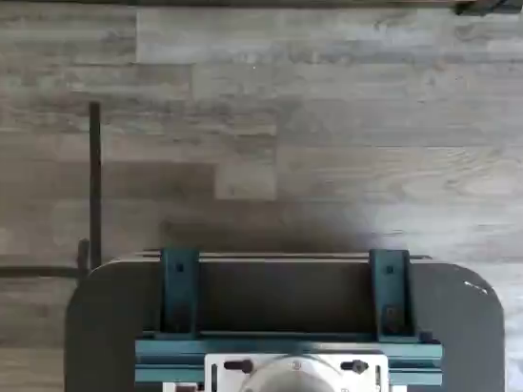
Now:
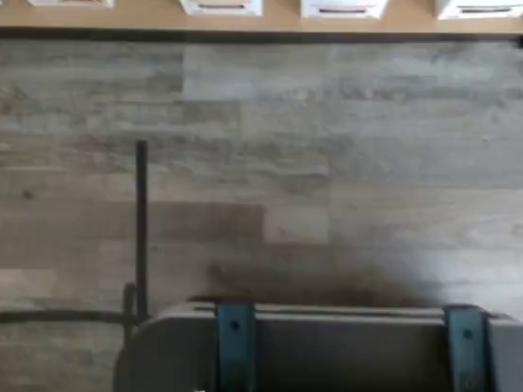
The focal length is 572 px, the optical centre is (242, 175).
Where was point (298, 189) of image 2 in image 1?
[248, 149]
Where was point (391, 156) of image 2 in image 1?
[335, 118]
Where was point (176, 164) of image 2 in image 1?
[130, 125]
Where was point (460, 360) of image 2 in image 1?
[383, 293]
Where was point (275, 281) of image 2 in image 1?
[226, 237]
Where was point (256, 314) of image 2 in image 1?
[200, 258]
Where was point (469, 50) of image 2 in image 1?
[409, 15]
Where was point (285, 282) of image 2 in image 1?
[235, 237]
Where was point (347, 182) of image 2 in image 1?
[294, 142]
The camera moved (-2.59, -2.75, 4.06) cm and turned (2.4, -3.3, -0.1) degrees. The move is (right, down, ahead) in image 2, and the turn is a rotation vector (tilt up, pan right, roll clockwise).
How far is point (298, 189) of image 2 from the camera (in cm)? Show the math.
Match in image 1: (248, 149)
Lens distortion: small
Without the rotation = (248, 149) rotated by (-2.4, 3.3, 0.1) degrees = (281, 173)
Disparity in x = 281 - 298 = -17 px
Pixels from centre = 281 - 242 = 39 px
Depth = (focal length * move right - pixels from centre * move ahead) / disparity = (572 * (-2.59) - 39 * 4.06) / (-17) = (-1481.48 - 158.34) / (-17) = -1639.82 / (-17) = 96.5 cm
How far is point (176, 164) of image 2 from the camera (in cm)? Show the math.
Match in image 1: (130, 125)
Lens distortion: small
Without the rotation = (130, 125) rotated by (-2.4, 3.3, 0.1) degrees = (164, 149)
Disparity in y = 149 - 164 = -15 px
Pixels from centre = 149 - 175 = -26 px
Depth = (focal length * move down - pixels from centre * move ahead) / disparity = (572 * (-2.75) - (-26) * 4.06) / (-15) = (-1573 - (-105.56)) / (-15) = -1467.44 / (-15) = 97.8 cm
